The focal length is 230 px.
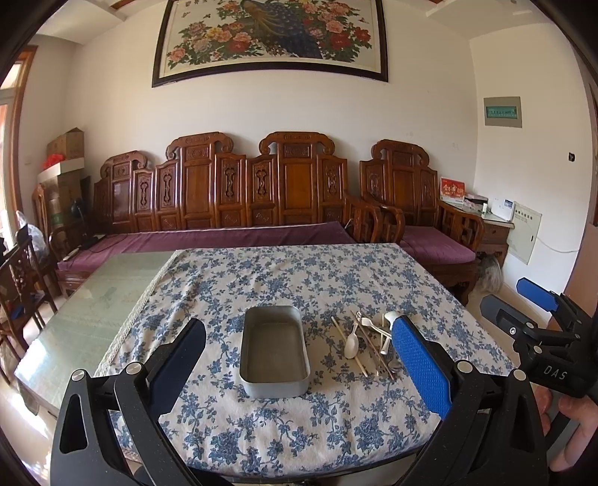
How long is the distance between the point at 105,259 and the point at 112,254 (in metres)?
0.08

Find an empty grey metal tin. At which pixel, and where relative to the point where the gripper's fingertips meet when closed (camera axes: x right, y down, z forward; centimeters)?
[275, 350], offset (-5.0, 16.9, 32.6)

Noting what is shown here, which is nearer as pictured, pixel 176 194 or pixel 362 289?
pixel 362 289

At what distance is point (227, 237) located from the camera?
1.35 m

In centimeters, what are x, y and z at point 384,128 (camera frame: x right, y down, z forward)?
(64.8, -95.8, 147.3)

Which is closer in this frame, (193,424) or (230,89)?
(193,424)

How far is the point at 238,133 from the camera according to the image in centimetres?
142.0

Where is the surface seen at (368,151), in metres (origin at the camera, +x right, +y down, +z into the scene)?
(0.522, -0.766, 1.542)

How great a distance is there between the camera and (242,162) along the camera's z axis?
1453 millimetres

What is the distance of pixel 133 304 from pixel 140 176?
4.364ft

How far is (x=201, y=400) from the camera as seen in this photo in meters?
0.33

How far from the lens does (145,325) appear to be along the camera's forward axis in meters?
0.48

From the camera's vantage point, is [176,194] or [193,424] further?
[176,194]

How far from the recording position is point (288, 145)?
1.45 metres

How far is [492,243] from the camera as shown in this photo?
1.29 meters

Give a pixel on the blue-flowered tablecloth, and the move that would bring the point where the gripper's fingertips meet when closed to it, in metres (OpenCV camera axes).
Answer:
(299, 277), offset (0.003, 0.038, 0.603)

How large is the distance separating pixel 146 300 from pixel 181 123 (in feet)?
4.56

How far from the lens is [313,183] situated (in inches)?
59.92

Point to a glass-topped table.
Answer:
(75, 322)

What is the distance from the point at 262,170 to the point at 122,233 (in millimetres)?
1240
